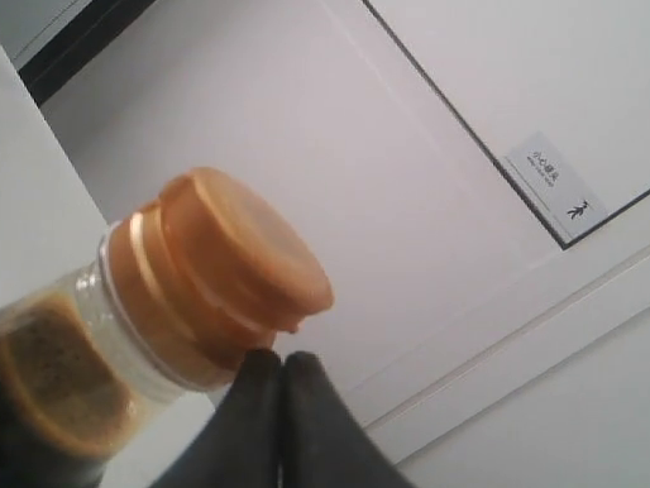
Give me the in-plane correction for aiming the gripper at the cap at (x=213, y=273).
a: left: 1.3 centimetres and up: 2.3 centimetres
b: left: 1.3 centimetres and down: 2.3 centimetres
=> a
How far must I push the gripper forward so the fingertips line up with the cap at (x=213, y=273)?
=> 0.9 centimetres
